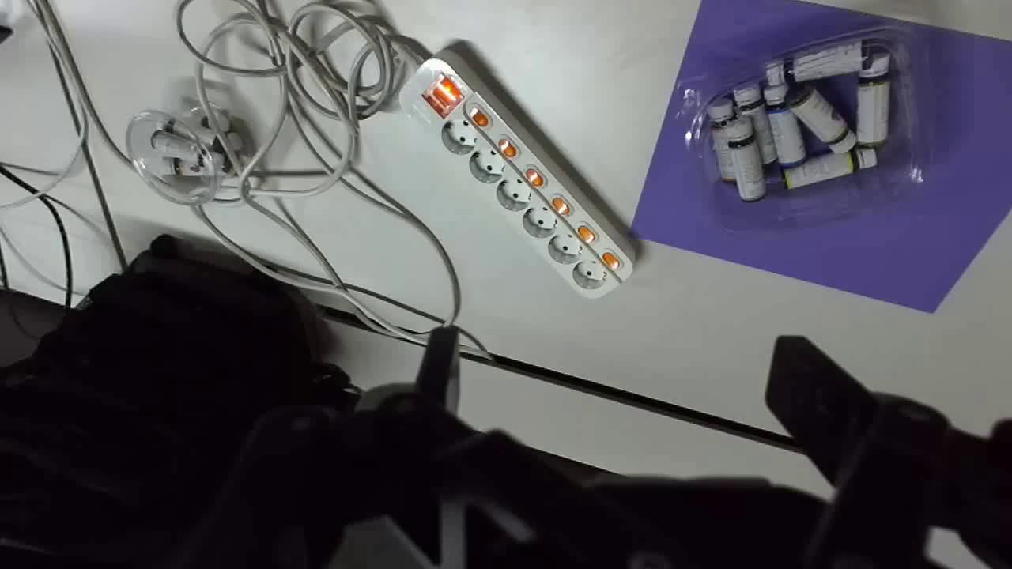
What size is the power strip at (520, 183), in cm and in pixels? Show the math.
Physical size ≈ 31.2 cm
Endpoints: (417, 70), (615, 286)
Size in pixels = √((615 - 417)² + (286 - 70)²) = 293 px
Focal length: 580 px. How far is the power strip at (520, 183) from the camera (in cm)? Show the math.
Depth = focal length × physical size / size in pixels = 580 × 31.2 / 293 = 61.8 cm
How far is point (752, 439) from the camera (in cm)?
78.1
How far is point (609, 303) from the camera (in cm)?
72.2
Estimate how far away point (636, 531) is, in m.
0.07
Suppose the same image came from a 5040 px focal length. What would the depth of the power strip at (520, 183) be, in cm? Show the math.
Depth = focal length × physical size / size in pixels = 5040 × 31.2 / 293 = 536.7 cm
